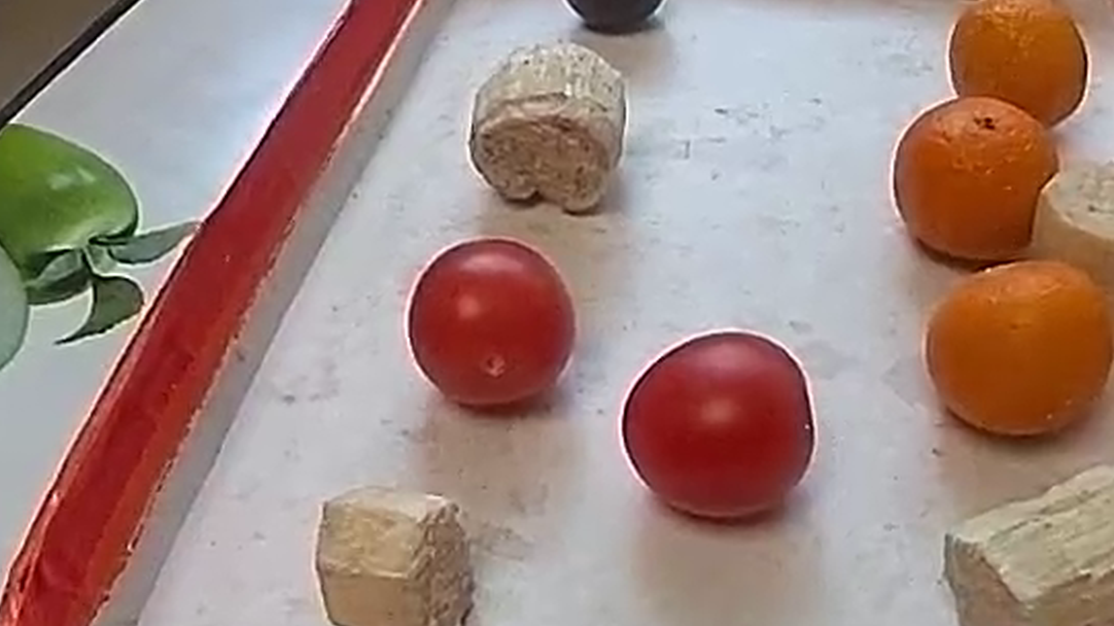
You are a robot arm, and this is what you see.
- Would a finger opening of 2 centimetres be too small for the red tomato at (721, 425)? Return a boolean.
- True
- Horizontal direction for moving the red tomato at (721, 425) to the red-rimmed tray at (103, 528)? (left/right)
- Left.
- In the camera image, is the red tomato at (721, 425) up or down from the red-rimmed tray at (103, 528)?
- Up.
